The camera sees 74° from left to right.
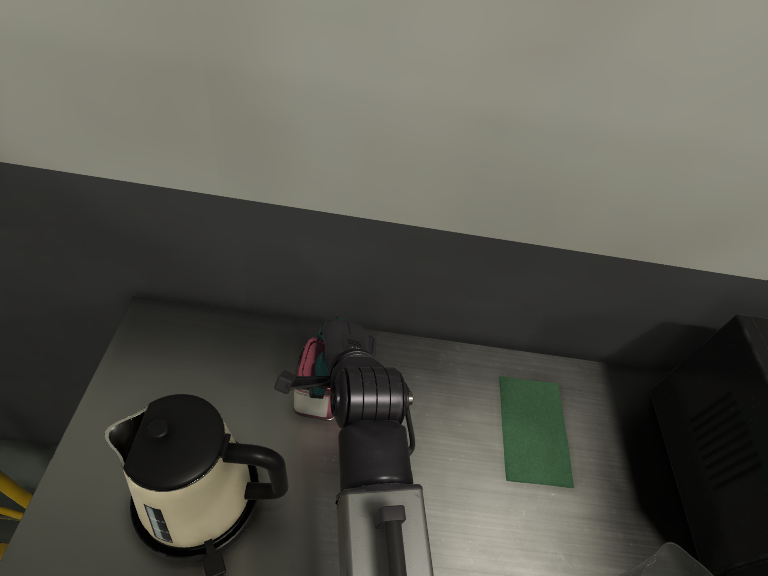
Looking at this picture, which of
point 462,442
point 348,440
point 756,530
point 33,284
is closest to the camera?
point 348,440

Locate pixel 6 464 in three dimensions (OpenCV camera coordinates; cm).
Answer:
(-118.2, 55.3, 159.0)

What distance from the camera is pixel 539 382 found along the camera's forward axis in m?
0.983

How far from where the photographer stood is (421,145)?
680 mm

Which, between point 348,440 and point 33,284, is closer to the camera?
point 348,440

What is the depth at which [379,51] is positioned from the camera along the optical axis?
1.927 ft

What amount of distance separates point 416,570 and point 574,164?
1.742 feet

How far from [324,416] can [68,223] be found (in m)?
0.535

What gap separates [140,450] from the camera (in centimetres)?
58.8

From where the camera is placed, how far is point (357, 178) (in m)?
0.730

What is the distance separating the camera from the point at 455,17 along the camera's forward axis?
55.3 cm

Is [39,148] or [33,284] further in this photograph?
[33,284]

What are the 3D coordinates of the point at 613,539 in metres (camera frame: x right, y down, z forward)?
(0.370, 0.405, 0.818)

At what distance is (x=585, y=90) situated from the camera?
0.605 m

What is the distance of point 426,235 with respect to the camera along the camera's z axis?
80.6cm

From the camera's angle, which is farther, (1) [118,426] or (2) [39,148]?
(2) [39,148]

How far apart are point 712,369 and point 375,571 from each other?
68.6cm

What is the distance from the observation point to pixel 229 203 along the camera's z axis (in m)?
0.784

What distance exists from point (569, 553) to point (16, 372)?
1.314 m

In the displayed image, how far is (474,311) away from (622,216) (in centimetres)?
30.8

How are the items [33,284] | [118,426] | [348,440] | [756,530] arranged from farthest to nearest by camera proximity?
[33,284], [756,530], [118,426], [348,440]

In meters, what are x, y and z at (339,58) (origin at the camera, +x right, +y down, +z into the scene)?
(-0.052, -0.270, 0.597)

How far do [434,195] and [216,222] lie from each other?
1.157ft
